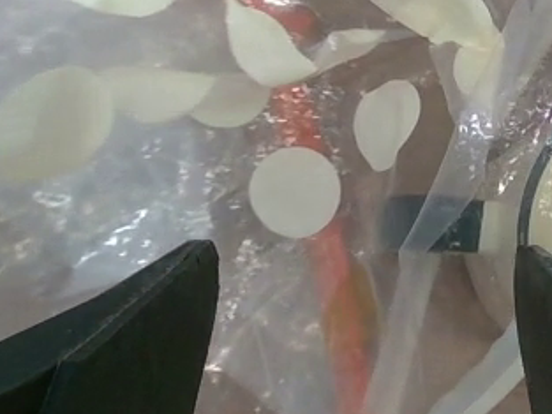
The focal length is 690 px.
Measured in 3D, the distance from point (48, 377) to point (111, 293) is 1.3 inches.
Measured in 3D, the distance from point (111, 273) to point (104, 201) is 0.9 inches.
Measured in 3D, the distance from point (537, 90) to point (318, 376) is 4.8 inches.
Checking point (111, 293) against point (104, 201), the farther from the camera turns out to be point (104, 201).
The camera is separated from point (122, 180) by 9.3 inches.
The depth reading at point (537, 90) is 7.1 inches.
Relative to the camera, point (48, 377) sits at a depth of 3.4 inches.
